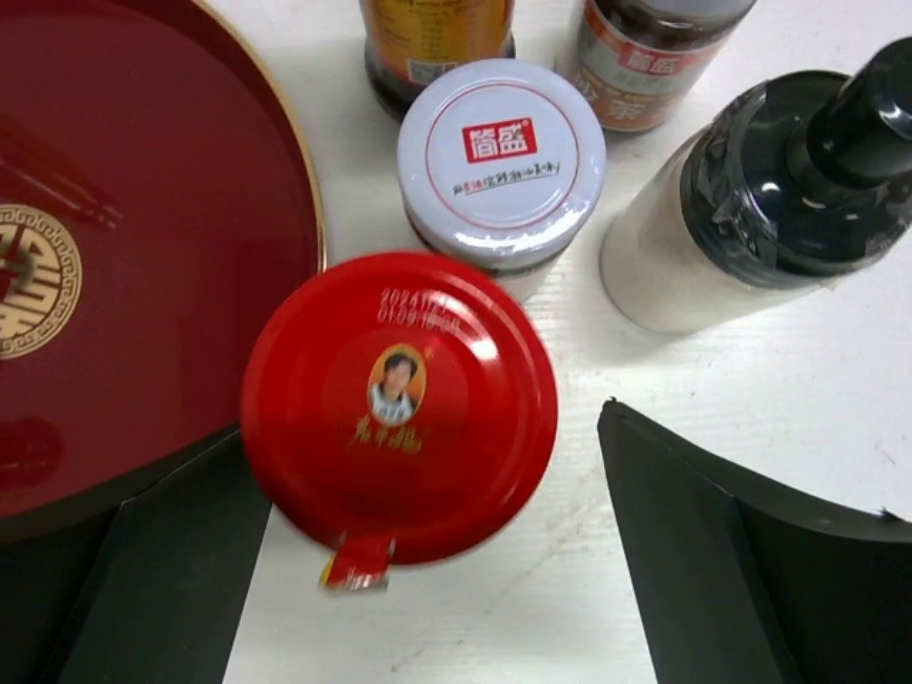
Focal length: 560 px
Am I, at my fingertips, closer than 0.7 inches to the red-lidded jar at column 399, row 408?
Nope.
Am I, at my fingertips, closer than 18 inches to the tray at column 127, row 244?
Yep.
Am I, at my fingertips, closer than 2 inches to the brown bottle at column 433, row 44?
Nope.
Am I, at my fingertips, closer than 5 inches to the white-lidded jar at column 502, row 160?
Yep.
Am I, at my fingertips, closer than 3 inches to the black-capped pale bottle at column 754, row 200?
Nope.
